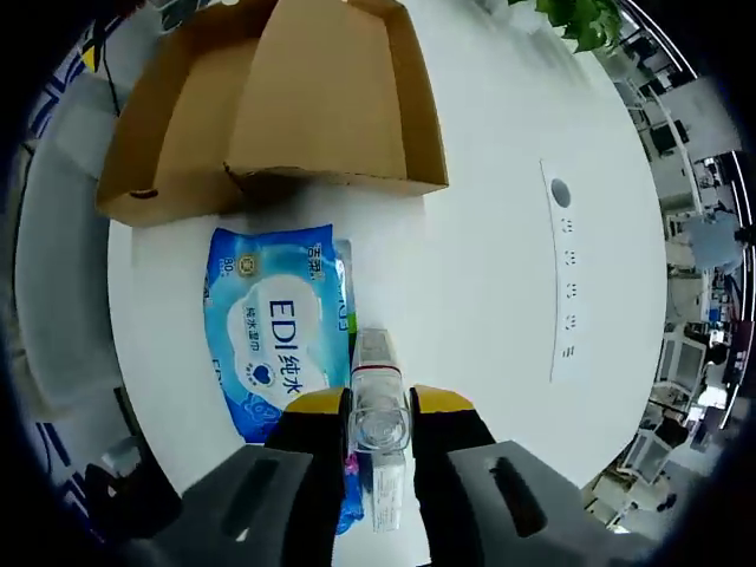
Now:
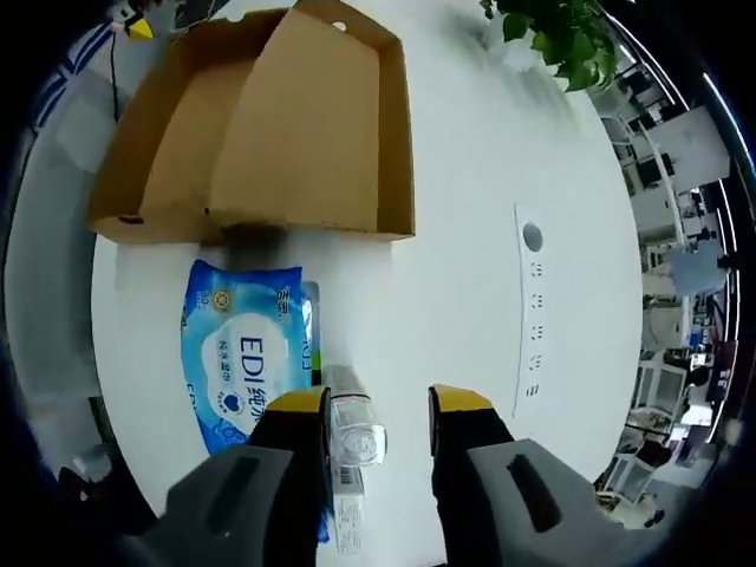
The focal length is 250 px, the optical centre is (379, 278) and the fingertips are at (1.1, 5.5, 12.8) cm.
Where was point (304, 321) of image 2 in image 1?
[338, 279]
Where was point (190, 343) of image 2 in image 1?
[214, 314]
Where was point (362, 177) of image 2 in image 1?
[386, 129]
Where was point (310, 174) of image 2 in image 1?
[333, 127]
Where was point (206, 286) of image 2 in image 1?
[229, 252]
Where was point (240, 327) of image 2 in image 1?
[269, 291]
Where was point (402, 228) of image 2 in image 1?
[434, 177]
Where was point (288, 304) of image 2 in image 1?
[321, 261]
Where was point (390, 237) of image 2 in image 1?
[421, 189]
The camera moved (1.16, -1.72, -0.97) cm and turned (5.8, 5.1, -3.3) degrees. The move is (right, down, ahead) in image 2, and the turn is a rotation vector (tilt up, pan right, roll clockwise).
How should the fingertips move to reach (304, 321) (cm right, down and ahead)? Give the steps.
Match in image 1: (338, 279)
Lens distortion: too large to triangulate
Depth: about 18.2 cm
Right of the camera: about -5.7 cm
Down from the camera: about 3.3 cm
From the fingertips = (right, down, depth) - fingertips = (-5.7, 3.3, 18.2) - (1.1, 5.5, 12.8) = (-6.8, -2.2, 5.4) cm
If I closed now, would that point be between the fingertips? no
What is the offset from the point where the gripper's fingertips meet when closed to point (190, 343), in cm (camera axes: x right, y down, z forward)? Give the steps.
Match in image 1: (214, 314)
Lens distortion: too large to triangulate
Depth: about 15.8 cm
Right of the camera: about -15.6 cm
Down from the camera: about 5.3 cm
From the fingertips = (right, down, depth) - fingertips = (-15.6, 5.3, 15.8) - (1.1, 5.5, 12.8) = (-16.7, -0.2, 3.0) cm
If I closed now, would that point be between the fingertips? no
